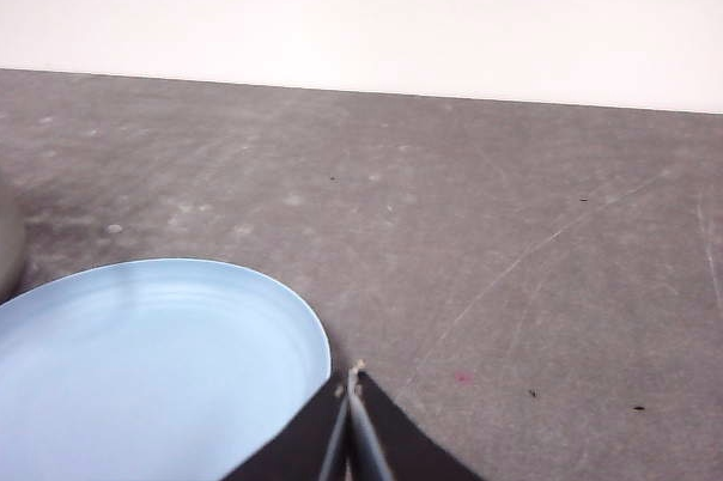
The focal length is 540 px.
the blue plate located at (123, 389) left-right relation to gripper = Left
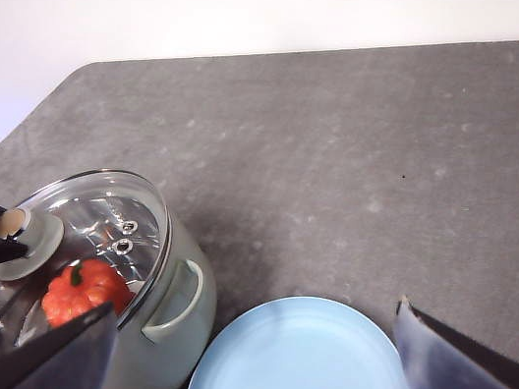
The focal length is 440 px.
the plate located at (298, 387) left-right relation to gripper = Right
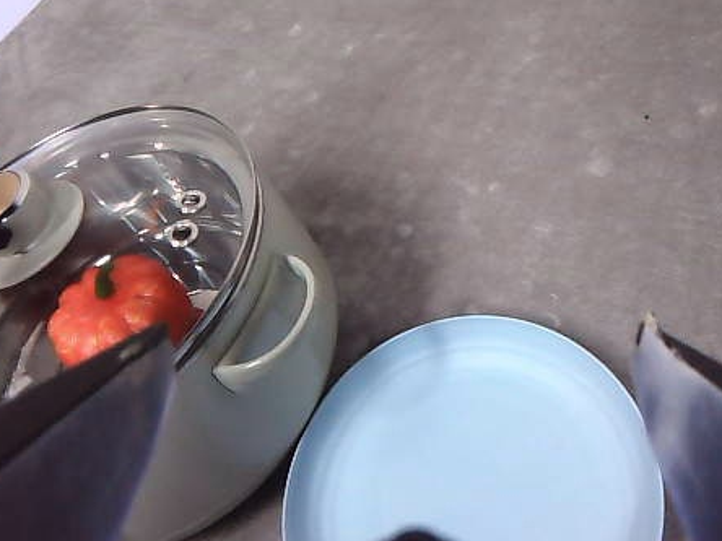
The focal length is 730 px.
the pumpkin left-right relation to gripper = Left
